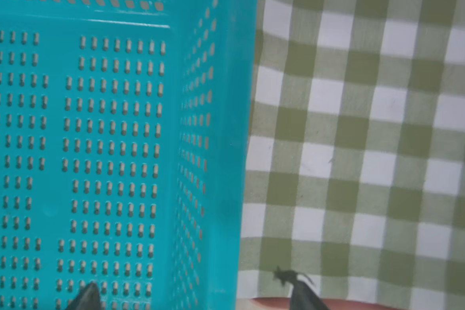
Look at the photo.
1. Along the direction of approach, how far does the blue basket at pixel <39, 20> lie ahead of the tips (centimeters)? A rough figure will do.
Still 16cm.
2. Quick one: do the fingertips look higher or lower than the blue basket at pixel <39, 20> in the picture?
The fingertips are lower in the picture.
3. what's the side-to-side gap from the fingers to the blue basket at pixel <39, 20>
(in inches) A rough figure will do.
Should be 5in to the left.
